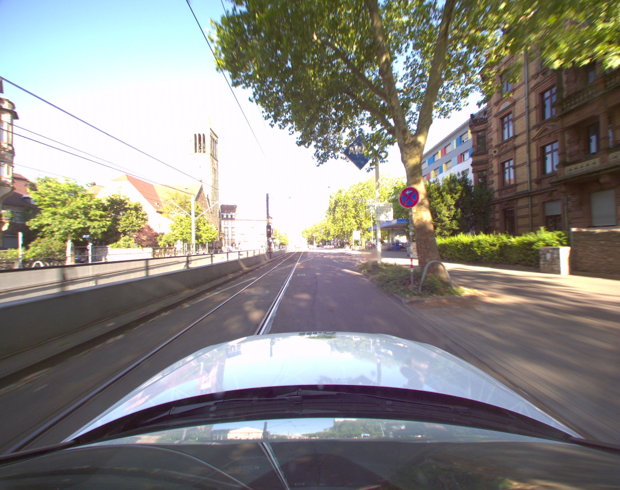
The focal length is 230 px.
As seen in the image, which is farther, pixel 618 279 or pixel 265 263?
pixel 265 263

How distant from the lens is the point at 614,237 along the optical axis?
7592 mm

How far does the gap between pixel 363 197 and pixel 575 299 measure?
58271mm

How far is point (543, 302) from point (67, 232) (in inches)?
1171

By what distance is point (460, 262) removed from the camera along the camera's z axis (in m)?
15.0

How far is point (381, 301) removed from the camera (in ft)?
20.8

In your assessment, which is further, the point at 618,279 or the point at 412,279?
the point at 618,279

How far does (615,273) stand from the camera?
758 centimetres

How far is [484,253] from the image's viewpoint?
1272 centimetres

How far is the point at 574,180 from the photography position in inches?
489

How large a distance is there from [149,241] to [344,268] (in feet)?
139

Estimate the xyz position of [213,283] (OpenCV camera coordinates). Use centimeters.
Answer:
(-400, 155, 917)

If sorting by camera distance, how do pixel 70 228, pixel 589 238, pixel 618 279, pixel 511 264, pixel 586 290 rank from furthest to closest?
pixel 70 228
pixel 511 264
pixel 589 238
pixel 618 279
pixel 586 290

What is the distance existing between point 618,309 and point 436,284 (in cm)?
319

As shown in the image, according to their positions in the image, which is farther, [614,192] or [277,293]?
[614,192]

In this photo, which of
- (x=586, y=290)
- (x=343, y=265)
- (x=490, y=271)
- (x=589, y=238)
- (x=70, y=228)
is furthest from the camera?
(x=70, y=228)

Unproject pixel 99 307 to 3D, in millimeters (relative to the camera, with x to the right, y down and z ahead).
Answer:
(-3984, 1168, 4294)

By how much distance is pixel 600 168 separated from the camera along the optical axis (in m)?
11.1

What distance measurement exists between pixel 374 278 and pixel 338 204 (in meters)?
55.1

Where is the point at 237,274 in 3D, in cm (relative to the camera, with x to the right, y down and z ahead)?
(-394, 156, 1192)

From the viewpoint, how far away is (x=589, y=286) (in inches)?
254

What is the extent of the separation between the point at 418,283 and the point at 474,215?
516 inches

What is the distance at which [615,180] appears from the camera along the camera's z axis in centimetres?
1108
